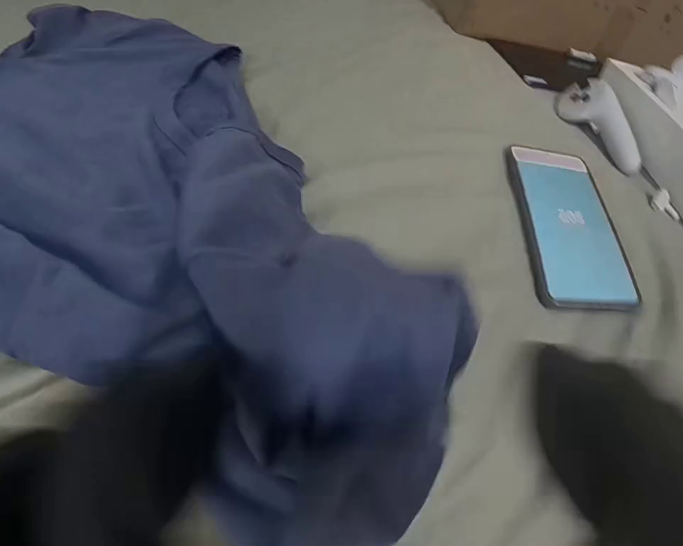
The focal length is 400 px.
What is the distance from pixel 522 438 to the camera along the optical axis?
7.05 inches

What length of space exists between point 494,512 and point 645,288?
0.190 meters

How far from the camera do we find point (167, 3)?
46.6 centimetres

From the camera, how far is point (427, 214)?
0.264m

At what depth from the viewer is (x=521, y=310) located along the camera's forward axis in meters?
0.224

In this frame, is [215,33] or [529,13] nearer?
[215,33]

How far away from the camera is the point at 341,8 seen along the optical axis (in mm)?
503

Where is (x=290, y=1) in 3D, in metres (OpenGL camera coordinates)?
(-0.085, 0.400, -0.507)

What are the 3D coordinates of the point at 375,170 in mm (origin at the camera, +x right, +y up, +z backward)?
(24, 74, -286)

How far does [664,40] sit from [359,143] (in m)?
0.646

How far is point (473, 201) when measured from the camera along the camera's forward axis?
0.911ft

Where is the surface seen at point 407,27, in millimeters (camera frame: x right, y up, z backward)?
(90, 342, -487)

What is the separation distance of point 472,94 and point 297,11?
0.286m

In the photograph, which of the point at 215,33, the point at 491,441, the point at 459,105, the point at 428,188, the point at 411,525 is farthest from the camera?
the point at 215,33

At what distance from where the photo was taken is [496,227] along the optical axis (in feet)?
0.866

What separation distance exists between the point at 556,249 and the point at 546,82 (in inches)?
11.93

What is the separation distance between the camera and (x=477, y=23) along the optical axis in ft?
1.621

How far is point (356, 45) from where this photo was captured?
0.421 meters

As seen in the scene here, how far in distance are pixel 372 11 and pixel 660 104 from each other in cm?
43.0

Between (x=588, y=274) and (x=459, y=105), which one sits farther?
(x=459, y=105)

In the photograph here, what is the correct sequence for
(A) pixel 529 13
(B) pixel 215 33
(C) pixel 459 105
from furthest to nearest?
1. (A) pixel 529 13
2. (B) pixel 215 33
3. (C) pixel 459 105

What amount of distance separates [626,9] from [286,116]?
0.590 m
